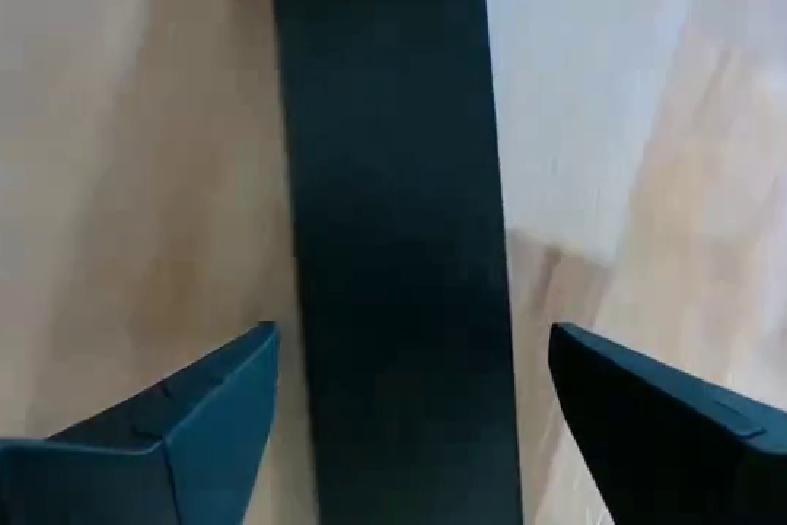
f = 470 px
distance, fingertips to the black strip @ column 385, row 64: 6.7 cm
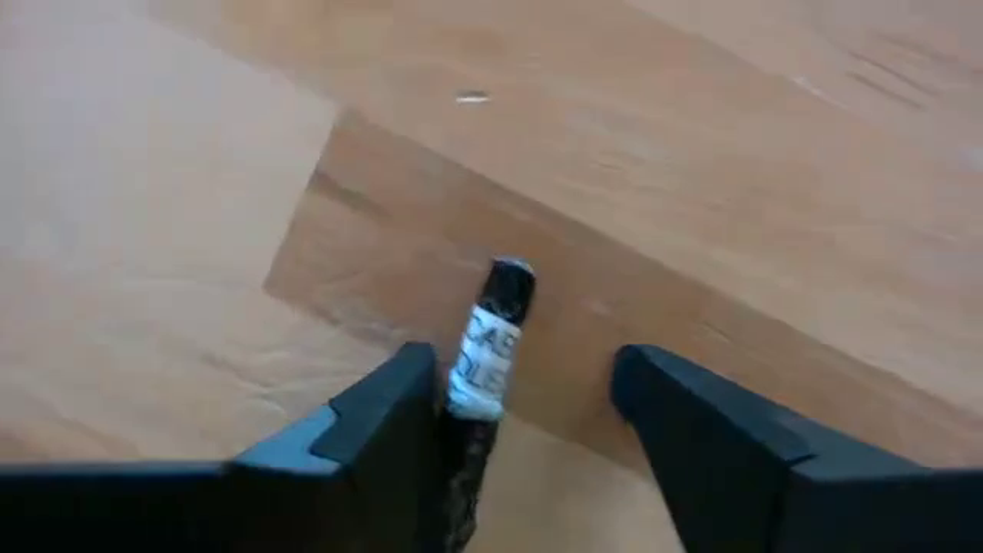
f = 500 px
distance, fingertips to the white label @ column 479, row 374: 1.6 cm
